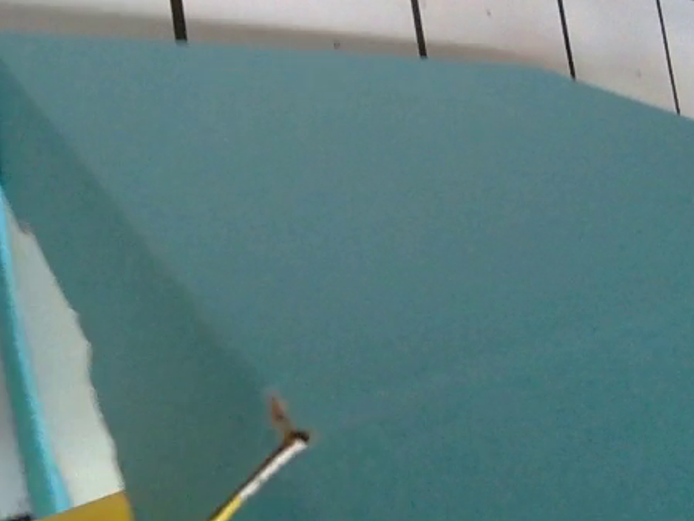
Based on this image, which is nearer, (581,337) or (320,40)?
(581,337)

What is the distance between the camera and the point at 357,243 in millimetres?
79

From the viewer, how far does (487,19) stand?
0.27 meters

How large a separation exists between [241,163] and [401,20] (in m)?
0.17

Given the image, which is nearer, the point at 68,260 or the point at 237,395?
the point at 237,395

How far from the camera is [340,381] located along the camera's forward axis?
0.06 m

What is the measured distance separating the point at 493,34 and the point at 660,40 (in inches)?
5.91

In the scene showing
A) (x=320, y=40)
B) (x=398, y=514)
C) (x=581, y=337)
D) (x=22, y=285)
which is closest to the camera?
(x=398, y=514)

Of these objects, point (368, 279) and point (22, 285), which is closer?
point (368, 279)

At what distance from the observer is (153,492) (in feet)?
0.26

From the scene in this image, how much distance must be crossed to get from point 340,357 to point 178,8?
6.27 inches

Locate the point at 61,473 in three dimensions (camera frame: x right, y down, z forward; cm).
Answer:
(-6.9, 5.2, 14.6)

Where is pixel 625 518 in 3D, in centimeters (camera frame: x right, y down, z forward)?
(2.4, 2.2, 5.2)

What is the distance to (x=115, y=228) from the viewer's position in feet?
0.26

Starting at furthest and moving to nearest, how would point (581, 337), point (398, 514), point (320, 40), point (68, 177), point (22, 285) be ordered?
1. point (320, 40)
2. point (22, 285)
3. point (68, 177)
4. point (581, 337)
5. point (398, 514)

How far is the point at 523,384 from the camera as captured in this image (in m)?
0.06

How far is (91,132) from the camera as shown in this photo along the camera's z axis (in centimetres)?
9.5

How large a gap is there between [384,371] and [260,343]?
0.01 meters

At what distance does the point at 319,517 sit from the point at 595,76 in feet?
1.04

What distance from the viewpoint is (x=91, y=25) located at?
0.17 m

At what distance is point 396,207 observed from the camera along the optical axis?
0.09 meters

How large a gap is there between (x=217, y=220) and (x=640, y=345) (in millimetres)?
54

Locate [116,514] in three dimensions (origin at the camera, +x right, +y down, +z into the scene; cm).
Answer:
(-2.8, 3.0, 7.2)
